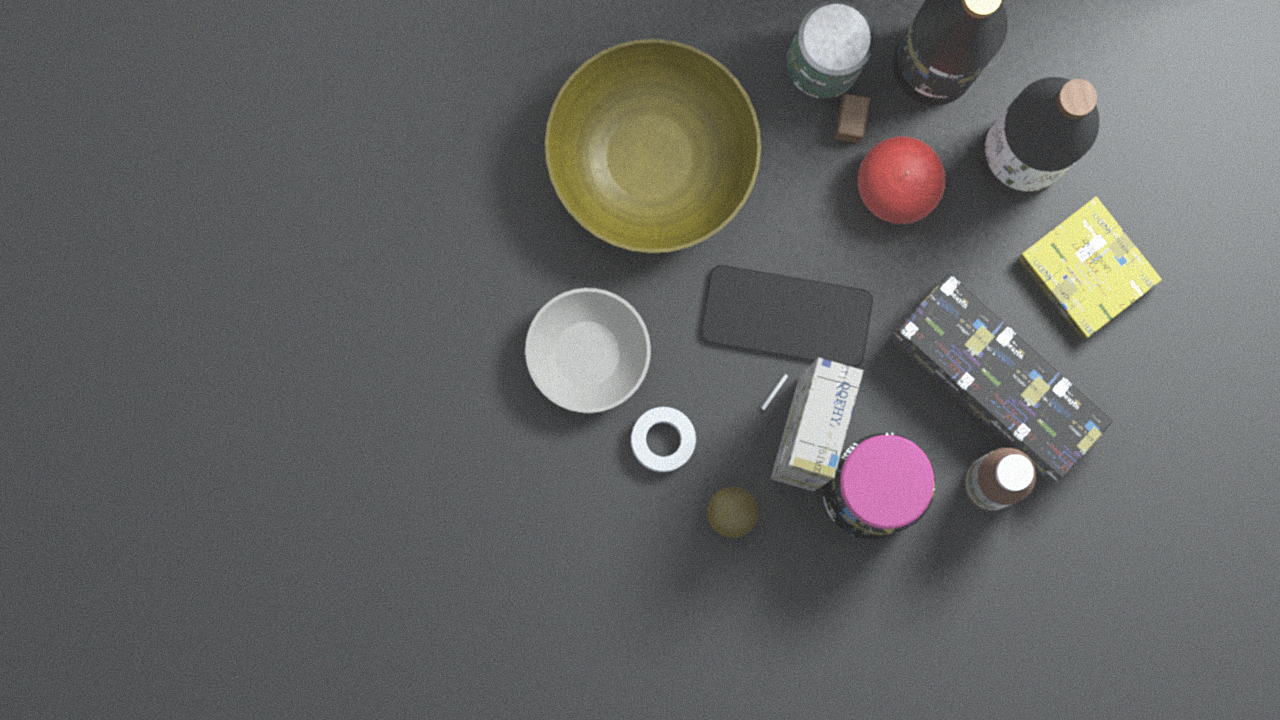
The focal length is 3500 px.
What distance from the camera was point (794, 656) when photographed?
3097mm

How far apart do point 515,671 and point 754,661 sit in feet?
0.693

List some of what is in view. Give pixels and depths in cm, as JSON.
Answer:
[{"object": "box", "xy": [1089, 268], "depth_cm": 311.5}, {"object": "bottle", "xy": [1040, 136], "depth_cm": 293.6}]

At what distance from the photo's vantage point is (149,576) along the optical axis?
3076mm

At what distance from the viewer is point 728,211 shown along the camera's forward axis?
308.8 cm

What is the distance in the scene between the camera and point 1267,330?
10.325 feet

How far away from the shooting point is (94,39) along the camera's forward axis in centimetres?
312.2

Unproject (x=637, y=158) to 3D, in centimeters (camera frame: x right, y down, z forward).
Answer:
(-0.2, -18.0, 313.1)

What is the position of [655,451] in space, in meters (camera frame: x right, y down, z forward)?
(0.014, 0.081, 3.109)

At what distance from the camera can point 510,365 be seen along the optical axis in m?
3.111

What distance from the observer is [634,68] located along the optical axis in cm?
311.5

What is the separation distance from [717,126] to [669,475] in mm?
314

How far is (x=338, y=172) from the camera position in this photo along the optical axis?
3121mm

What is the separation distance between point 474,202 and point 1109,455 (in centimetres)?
61.1

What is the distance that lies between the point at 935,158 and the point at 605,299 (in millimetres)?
317
